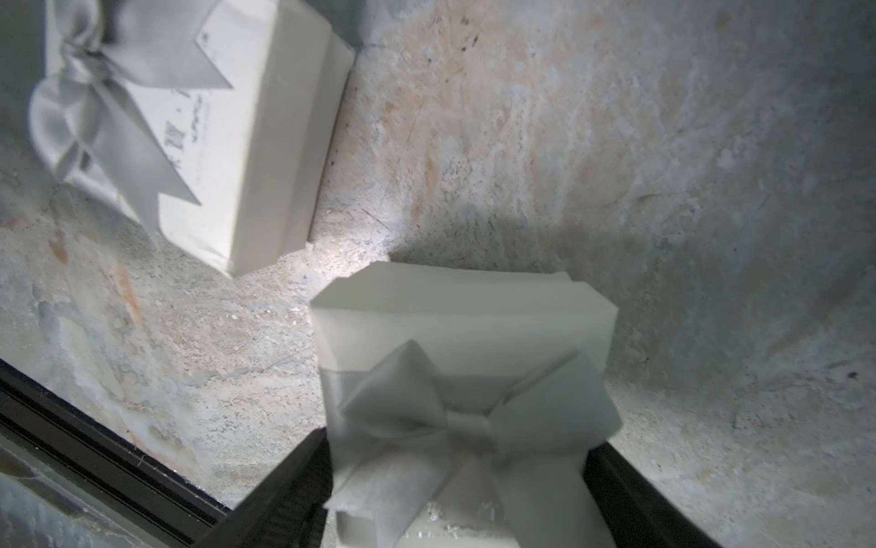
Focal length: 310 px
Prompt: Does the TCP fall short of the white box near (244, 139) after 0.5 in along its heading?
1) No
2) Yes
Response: 2)

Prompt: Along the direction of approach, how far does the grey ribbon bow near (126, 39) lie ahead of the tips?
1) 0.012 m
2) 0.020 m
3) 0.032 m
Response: 3)

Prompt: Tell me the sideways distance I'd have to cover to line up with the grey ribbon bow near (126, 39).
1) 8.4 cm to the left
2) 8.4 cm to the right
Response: 1)

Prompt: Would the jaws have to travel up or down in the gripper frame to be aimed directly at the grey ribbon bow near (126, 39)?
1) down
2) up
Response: 2)

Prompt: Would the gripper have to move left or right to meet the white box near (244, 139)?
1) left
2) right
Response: 1)

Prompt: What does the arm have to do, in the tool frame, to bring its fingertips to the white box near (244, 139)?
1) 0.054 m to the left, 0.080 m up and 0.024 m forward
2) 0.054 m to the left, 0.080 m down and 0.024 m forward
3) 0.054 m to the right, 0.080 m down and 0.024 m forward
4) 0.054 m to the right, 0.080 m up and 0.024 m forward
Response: 1)

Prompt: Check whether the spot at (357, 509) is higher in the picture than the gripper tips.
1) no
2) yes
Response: 1)

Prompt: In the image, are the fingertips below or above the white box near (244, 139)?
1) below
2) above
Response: 1)

